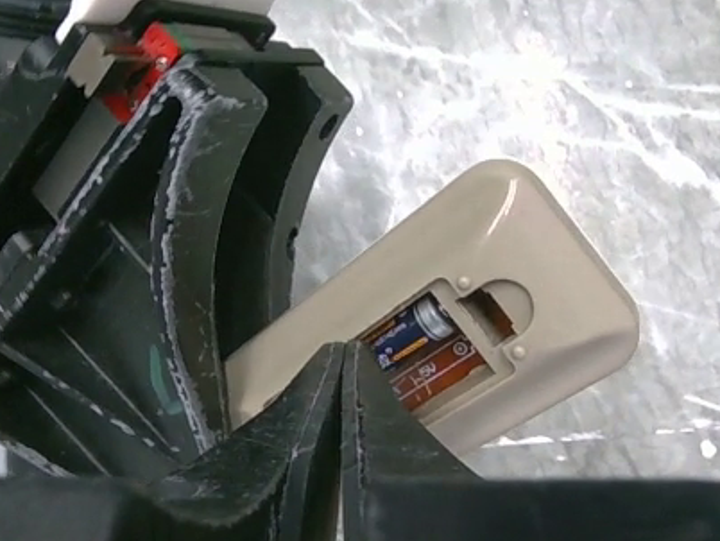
> What's farther from the viewpoint: point 242,79 or point 624,418?
point 624,418
> Range to point 99,88 (m)? Number only.
0.124
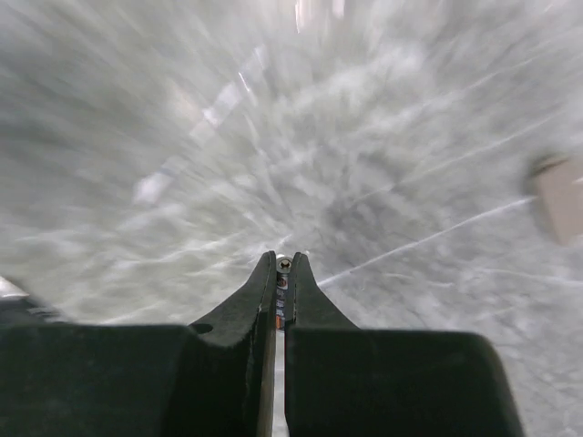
> What's farther from the viewpoint: point 22,238 or point 172,44?
point 22,238
> Range to point 525,93 (m)? Number only.
0.183
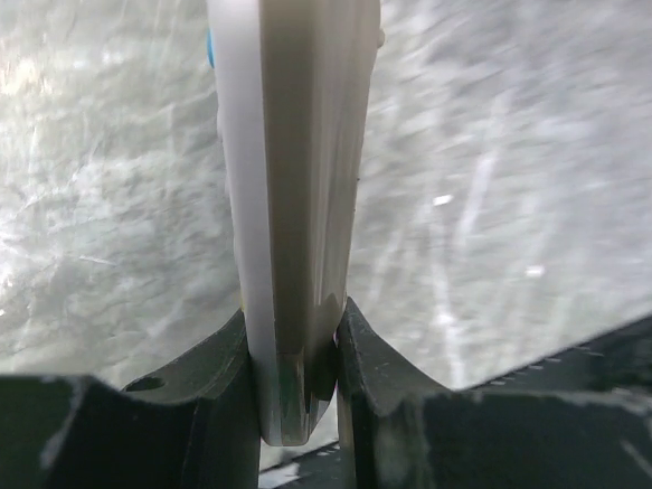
> What's farther from the viewpoint: point 200,56 or point 553,90?
point 553,90
> Range to point 534,88 (m)? Number only.
0.284
